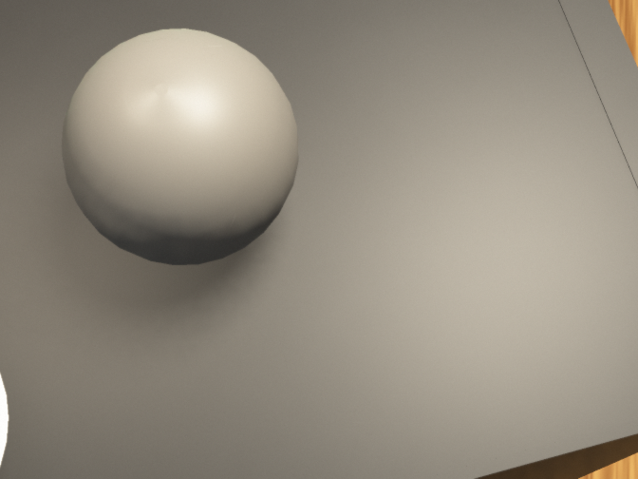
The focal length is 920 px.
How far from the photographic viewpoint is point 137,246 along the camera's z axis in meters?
0.261

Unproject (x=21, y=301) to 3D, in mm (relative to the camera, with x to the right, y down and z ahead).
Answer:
(-97, 20, 299)

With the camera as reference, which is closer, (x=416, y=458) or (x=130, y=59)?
(x=130, y=59)

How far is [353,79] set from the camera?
32.5 cm

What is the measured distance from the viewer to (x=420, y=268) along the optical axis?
0.300 meters

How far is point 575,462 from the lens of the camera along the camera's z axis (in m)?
0.339

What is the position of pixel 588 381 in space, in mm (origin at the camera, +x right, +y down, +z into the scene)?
(84, 44, 286)

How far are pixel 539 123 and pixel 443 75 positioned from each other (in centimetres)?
3.7

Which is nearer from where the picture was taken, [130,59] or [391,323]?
[130,59]

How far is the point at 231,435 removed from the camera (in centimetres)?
28.2

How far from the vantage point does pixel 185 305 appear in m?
0.297

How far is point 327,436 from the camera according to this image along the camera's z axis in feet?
0.924

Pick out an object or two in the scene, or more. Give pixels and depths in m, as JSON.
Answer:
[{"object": "ball", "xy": [179, 146], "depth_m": 0.243}]

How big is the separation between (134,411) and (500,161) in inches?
5.76

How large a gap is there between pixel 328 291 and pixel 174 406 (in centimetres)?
6.1

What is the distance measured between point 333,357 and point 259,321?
0.026 metres

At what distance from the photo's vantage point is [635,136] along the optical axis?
31.5 centimetres
